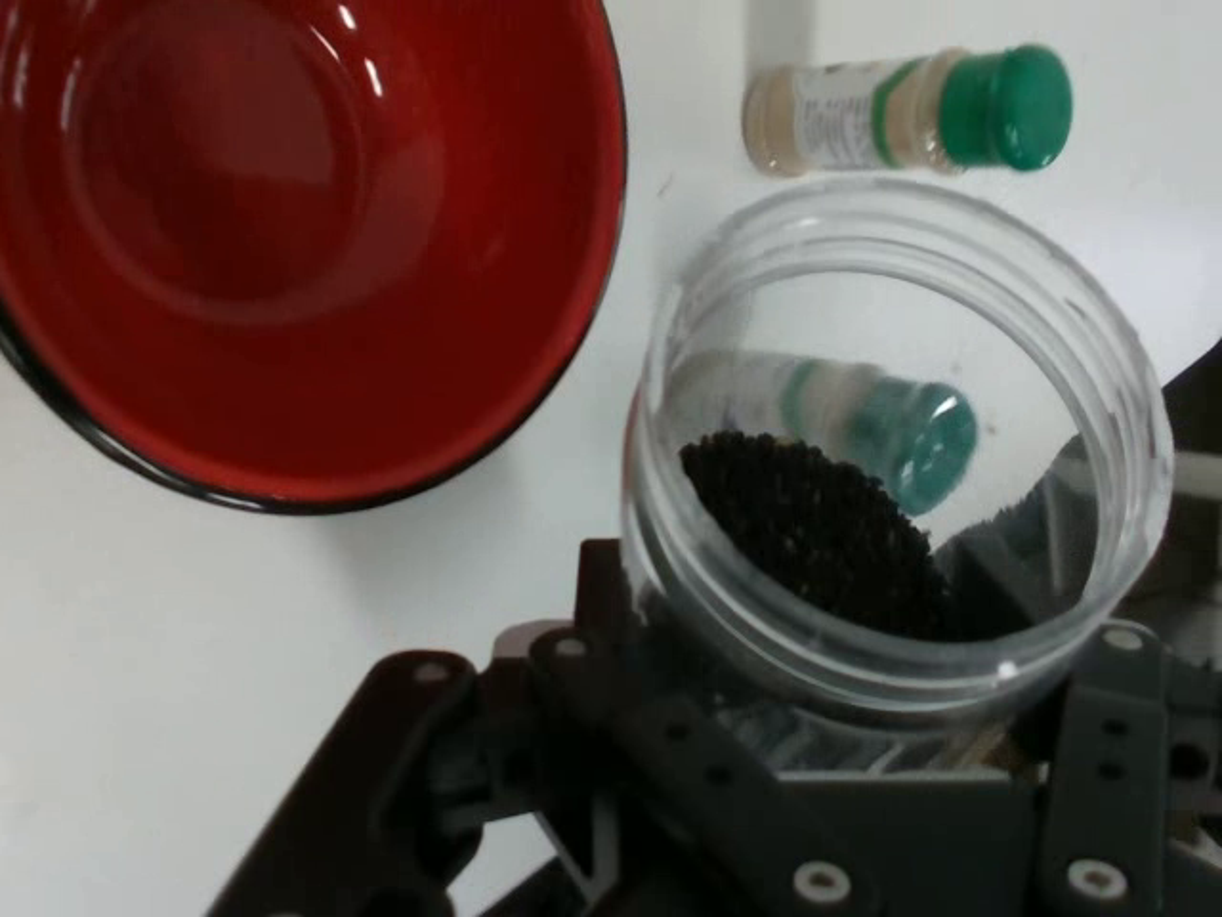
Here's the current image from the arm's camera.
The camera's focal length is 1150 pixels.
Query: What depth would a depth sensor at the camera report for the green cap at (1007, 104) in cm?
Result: 33.4 cm
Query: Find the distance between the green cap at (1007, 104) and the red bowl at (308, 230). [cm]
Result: 19.9 cm
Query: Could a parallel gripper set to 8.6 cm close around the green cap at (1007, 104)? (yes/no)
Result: yes
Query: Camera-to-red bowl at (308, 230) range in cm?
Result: 29.8 cm
